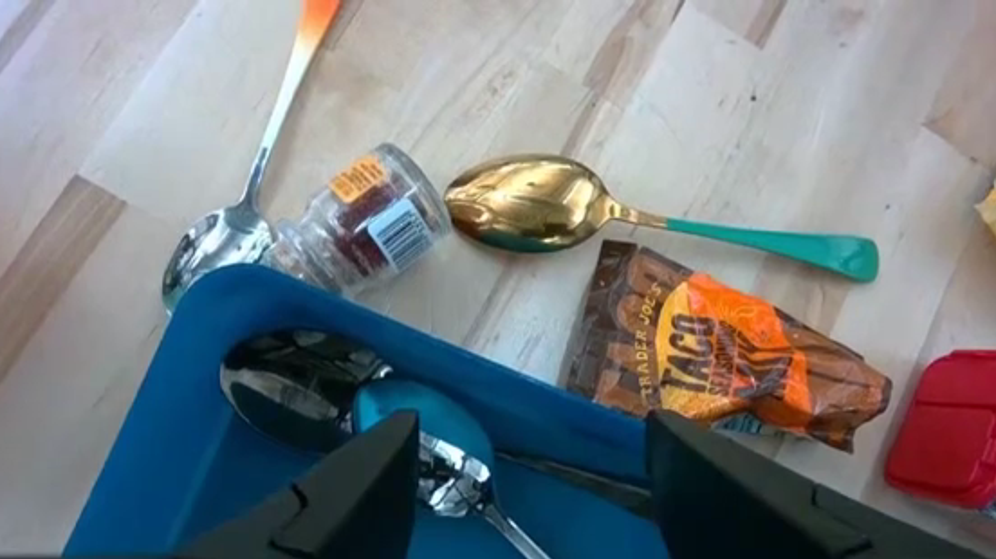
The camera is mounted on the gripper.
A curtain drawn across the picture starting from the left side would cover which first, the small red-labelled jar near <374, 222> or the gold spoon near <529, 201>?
The small red-labelled jar.
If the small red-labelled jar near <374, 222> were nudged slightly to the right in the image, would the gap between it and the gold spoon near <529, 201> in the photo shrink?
Yes.
